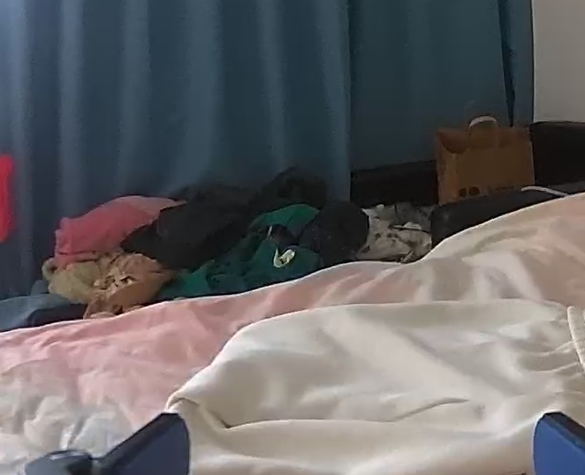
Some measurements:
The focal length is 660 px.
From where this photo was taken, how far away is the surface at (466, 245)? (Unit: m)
Approx. 0.888 m.

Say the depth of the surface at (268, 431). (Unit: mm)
Approx. 455 mm.

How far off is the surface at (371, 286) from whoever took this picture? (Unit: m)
Approx. 0.783 m.

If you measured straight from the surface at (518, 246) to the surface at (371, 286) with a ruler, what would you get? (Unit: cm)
Approx. 20.9 cm.

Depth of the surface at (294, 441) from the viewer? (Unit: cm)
Approx. 44.3 cm.

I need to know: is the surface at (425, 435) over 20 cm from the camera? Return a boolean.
True

